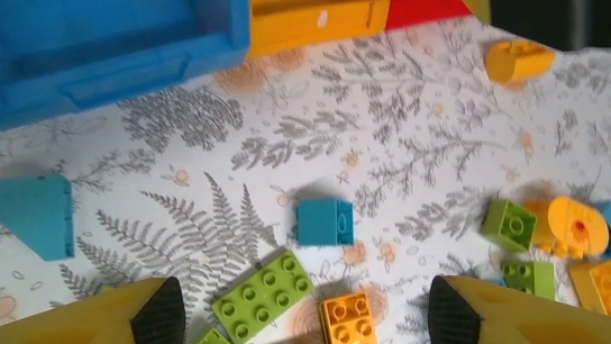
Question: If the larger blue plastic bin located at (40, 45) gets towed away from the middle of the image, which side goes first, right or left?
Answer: Left.

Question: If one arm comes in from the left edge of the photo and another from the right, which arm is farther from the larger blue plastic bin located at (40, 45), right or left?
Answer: Right.

